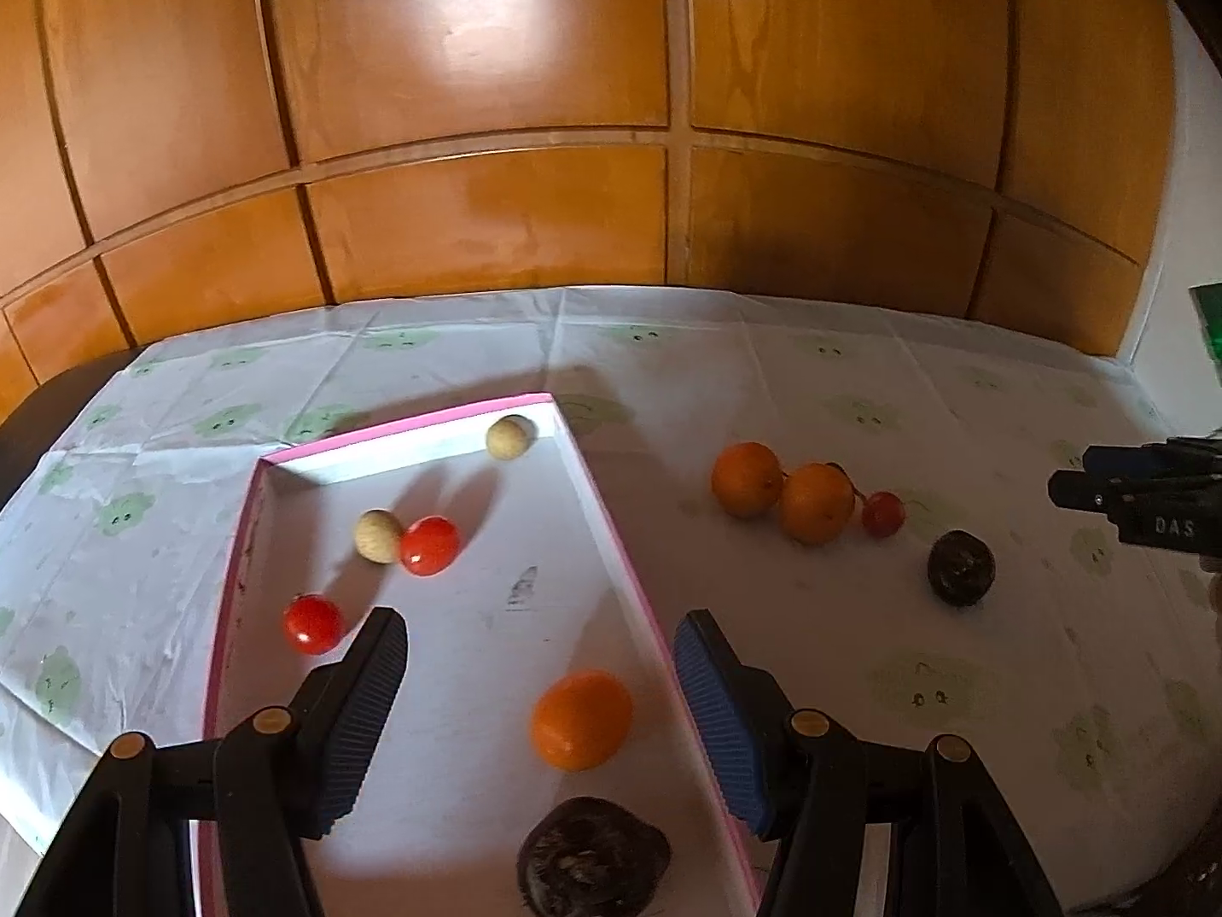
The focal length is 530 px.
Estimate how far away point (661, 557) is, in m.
0.255
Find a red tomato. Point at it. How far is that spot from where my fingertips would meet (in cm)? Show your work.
Where the fingertips would meet: at (537, 614), depth: about 13.1 cm
Red tomato: at (431, 546), depth: about 24.0 cm
Ahead = object depth - fingertip depth = 24.0 - 13.1 = 10.9 cm
Right of the fingertips: about -5.0 cm
Down from the fingertips: about -0.2 cm
Total distance = sqrt(ahead^2 + right^2 + down^2) = sqrt(10.9^2 + (-5.0)^2 + (-0.2)^2) = 12.0 cm
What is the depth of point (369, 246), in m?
0.497
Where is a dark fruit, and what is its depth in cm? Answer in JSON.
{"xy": [592, 867], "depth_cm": 12.8}
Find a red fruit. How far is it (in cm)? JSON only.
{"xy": [881, 516], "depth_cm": 24.4}
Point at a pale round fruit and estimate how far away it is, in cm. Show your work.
Pixel: (379, 531)
Edge pixels: (373, 560), (382, 510)
Size in the image = sqrt((382 - 373)^2 + (560 - 510)^2) = 51 px
Actual size: about 2.5 cm
Distance from the camera = focal length * actual size / size in the image = 530 * 2.5 / 51 = 26.0 cm
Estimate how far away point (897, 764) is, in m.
0.062
